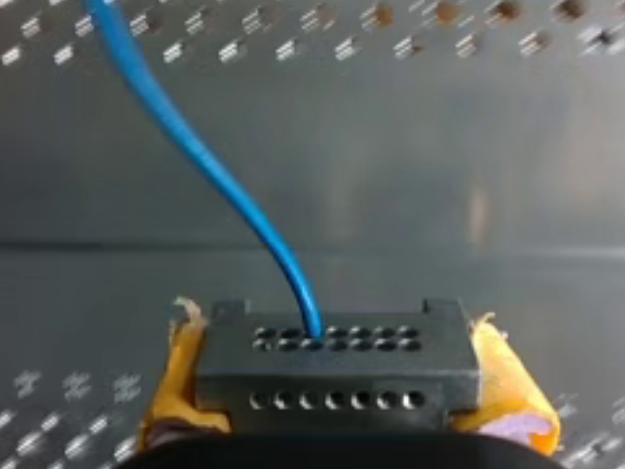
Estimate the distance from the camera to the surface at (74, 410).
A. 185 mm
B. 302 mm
B
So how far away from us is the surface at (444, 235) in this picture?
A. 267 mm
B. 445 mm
A
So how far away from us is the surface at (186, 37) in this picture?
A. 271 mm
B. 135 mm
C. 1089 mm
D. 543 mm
A
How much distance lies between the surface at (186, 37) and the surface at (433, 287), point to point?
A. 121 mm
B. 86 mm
A
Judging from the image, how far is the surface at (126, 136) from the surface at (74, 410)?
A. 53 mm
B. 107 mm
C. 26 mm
B
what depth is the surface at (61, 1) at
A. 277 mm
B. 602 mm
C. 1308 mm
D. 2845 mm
A
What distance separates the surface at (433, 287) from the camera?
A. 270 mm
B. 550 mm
A
